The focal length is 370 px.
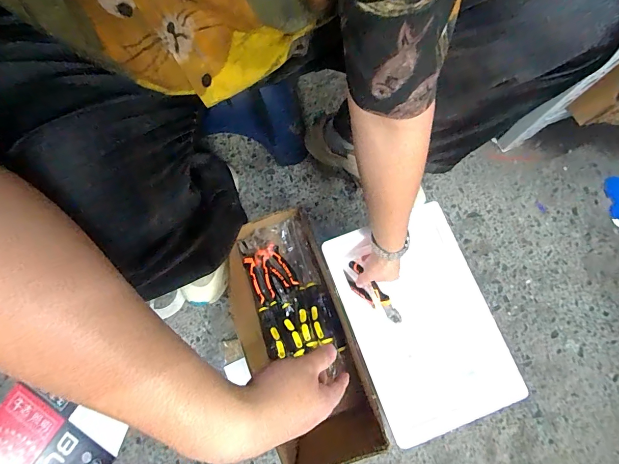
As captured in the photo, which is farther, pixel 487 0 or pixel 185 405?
pixel 487 0

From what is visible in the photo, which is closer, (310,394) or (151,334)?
(151,334)

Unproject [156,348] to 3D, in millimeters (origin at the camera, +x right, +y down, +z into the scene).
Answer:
(-97, 74, 241)

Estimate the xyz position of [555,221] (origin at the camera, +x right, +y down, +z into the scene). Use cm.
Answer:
(52.2, -2.4, 76.4)

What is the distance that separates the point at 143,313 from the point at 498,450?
0.731m

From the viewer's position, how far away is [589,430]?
0.686 meters

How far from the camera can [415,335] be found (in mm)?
678

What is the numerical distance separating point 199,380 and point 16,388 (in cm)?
72.8

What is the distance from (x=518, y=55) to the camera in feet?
1.154

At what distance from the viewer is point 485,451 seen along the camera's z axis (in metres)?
0.688

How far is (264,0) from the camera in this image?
28.6 centimetres

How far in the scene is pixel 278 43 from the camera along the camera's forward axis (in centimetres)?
39.3

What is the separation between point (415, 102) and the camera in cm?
34.7

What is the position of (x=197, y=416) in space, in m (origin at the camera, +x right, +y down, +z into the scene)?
(-0.070, 0.116, 0.238)

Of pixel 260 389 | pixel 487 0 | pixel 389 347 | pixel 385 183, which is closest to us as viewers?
pixel 260 389

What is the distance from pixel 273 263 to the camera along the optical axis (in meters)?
0.705

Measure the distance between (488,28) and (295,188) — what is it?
1.649 feet

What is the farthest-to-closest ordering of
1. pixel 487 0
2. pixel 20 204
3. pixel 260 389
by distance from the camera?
1. pixel 487 0
2. pixel 260 389
3. pixel 20 204

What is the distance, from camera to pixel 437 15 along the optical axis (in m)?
0.276

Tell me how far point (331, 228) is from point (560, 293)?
0.483m

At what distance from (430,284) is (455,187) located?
250 millimetres

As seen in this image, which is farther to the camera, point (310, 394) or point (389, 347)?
point (389, 347)

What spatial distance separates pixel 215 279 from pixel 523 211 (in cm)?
65.4
